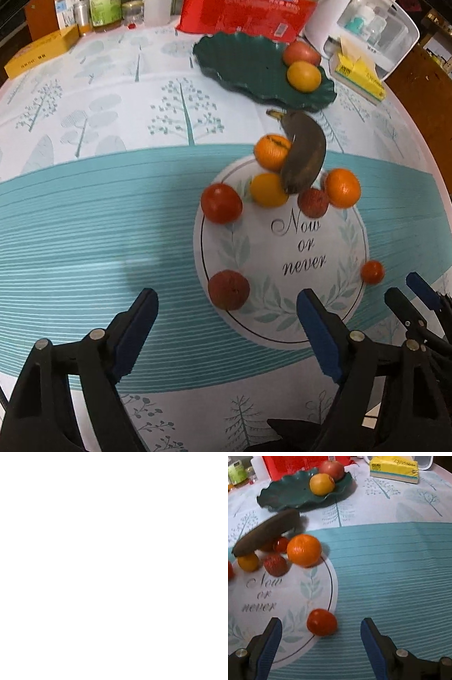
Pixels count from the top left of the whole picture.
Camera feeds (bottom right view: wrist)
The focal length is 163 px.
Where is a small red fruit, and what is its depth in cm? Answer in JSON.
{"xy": [322, 622], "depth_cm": 15.3}
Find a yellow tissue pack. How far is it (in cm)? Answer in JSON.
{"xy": [394, 469], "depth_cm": 32.5}
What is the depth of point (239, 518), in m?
0.365
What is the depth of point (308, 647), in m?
0.161
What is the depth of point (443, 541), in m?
0.206
